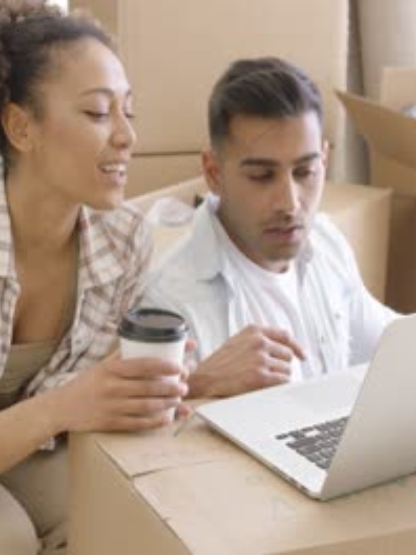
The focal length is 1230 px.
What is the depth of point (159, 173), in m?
2.62
